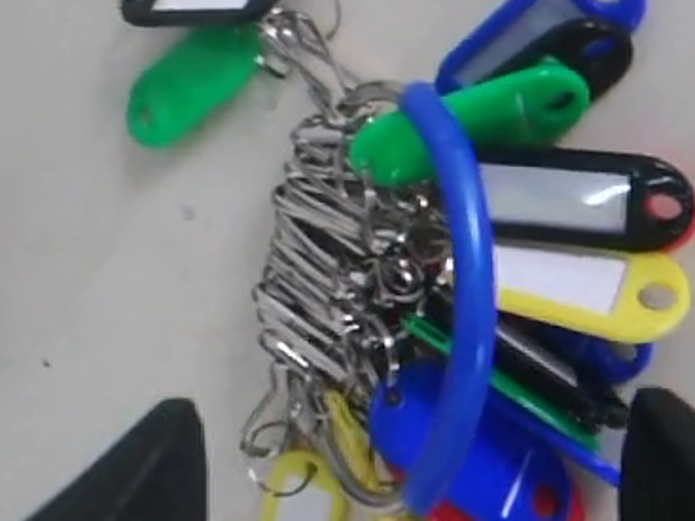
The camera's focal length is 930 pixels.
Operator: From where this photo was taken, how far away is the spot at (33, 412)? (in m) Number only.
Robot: 0.298
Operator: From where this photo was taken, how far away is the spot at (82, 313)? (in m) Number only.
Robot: 0.278
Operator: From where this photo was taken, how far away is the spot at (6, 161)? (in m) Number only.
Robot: 0.287
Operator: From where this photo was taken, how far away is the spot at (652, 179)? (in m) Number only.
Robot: 0.170
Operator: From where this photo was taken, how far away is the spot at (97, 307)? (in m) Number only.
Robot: 0.274
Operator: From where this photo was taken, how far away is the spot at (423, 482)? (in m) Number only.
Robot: 0.162
